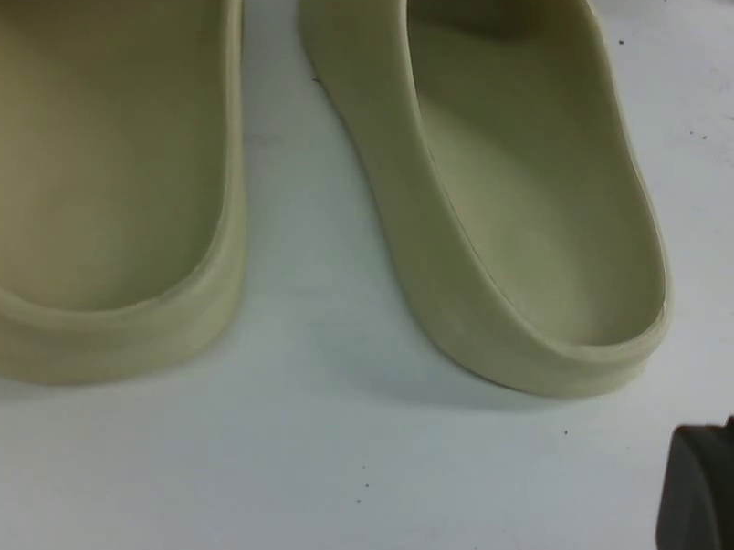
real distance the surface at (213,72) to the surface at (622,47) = 235 mm
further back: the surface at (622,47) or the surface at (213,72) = the surface at (622,47)
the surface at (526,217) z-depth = 288 mm
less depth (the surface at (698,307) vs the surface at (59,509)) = the surface at (59,509)
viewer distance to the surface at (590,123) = 299 mm
